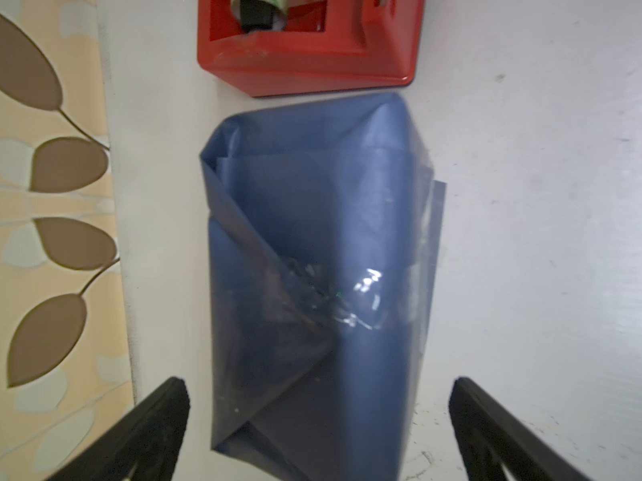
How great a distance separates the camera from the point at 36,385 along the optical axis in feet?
1.144

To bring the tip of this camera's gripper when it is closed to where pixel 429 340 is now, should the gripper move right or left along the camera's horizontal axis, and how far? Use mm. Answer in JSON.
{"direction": "right", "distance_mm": 84}

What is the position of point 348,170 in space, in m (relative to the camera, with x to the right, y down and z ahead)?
(0.009, -0.021, 0.088)

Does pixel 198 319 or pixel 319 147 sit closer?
pixel 319 147

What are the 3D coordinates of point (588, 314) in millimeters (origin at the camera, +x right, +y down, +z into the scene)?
(162, 42, 164)

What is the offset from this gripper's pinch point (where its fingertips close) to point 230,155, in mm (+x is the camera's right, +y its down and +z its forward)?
(-35, -82, 12)

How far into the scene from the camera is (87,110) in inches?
15.50

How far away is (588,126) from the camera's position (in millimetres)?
155

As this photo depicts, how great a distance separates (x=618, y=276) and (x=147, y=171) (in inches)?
18.03

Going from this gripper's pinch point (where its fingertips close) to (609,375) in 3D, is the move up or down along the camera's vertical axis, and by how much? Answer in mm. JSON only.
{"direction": "down", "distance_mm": 26}

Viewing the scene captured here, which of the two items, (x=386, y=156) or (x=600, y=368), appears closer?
(x=386, y=156)

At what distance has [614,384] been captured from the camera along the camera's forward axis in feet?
0.530

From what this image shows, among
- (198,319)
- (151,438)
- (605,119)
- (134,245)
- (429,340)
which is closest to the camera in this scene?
(151,438)

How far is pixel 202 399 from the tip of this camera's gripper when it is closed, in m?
0.331

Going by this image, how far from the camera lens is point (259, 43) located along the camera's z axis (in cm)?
17.7

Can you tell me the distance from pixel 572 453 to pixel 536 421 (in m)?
0.024

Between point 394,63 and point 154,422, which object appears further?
point 394,63

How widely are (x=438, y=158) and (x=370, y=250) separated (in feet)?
0.442

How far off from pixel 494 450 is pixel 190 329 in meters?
0.350

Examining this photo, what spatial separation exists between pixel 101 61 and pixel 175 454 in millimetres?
515

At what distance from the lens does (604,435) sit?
166mm

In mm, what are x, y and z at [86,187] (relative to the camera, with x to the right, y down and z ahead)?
(-349, -74, 396)

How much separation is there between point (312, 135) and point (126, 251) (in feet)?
1.377

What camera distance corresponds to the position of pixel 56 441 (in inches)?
14.38

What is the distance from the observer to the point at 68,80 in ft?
1.226

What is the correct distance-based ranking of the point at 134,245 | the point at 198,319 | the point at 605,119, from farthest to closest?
the point at 134,245
the point at 198,319
the point at 605,119

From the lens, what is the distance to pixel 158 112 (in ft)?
1.083
